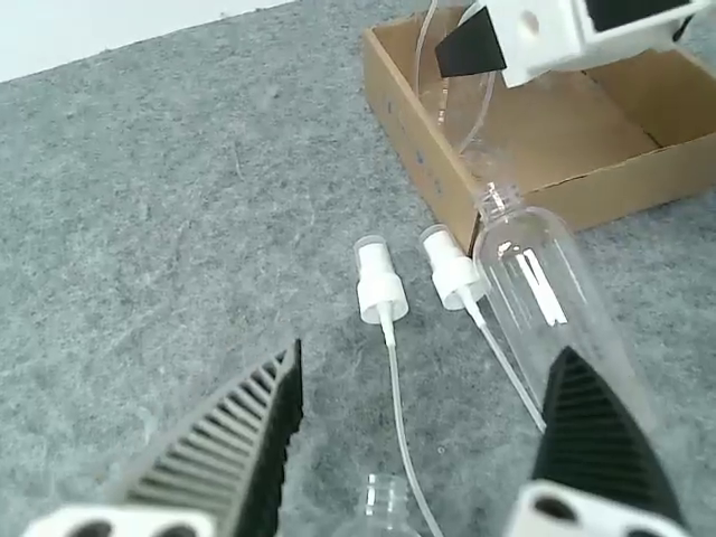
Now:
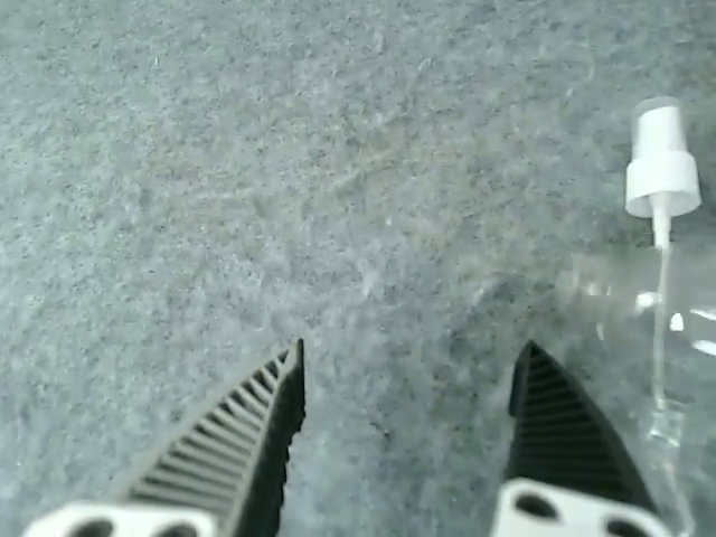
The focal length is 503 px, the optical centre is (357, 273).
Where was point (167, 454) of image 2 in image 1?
on the gripper
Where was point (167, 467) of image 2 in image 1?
on the gripper
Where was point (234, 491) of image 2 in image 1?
on the gripper
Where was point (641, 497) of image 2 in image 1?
on the gripper
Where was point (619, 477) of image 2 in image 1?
on the gripper
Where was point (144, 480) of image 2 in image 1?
on the gripper
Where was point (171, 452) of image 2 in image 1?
on the gripper
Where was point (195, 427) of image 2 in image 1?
on the gripper
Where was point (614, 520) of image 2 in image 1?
on the gripper
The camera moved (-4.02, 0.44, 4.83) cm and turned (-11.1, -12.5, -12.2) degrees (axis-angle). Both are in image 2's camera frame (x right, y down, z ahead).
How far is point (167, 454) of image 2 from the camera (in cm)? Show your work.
Same point in image 1: it moves with the camera, so can't triangulate
Depth ≈ 8.9 cm
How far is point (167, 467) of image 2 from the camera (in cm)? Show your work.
Same point in image 1: it moves with the camera, so can't triangulate
Depth ≈ 8.6 cm
